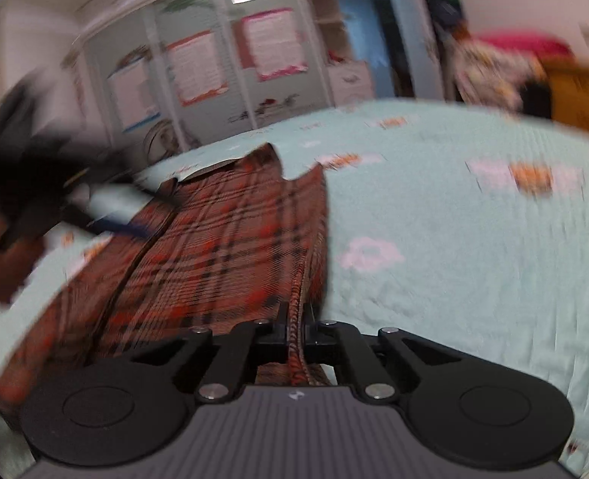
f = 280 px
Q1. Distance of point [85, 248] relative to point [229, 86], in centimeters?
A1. Roughly 210.0 cm.

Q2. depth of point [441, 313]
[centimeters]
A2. Maybe 14.6 cm.

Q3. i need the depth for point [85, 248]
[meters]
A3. 0.493 m, roughly.

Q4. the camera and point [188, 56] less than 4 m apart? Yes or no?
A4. Yes.

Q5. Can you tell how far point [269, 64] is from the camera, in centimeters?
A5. I'd estimate 203.4 cm.

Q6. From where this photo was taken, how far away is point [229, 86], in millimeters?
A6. Somewhere near 2120 mm.

